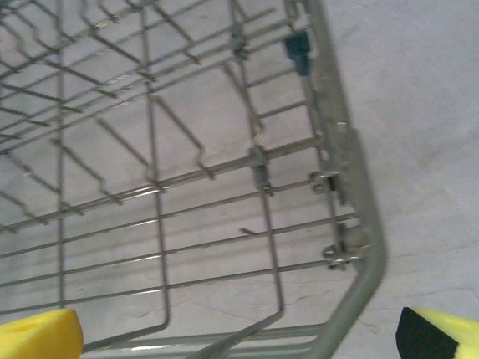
How far left or right should I steer the arm to line up with the dish rack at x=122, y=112? 0.122m to the left
The dish rack relative to the end effector axis, up/down, as seen from the wrist camera? 0.004m up
Determine the axial distance between the fingertips and the dish rack. roughly 0.285m
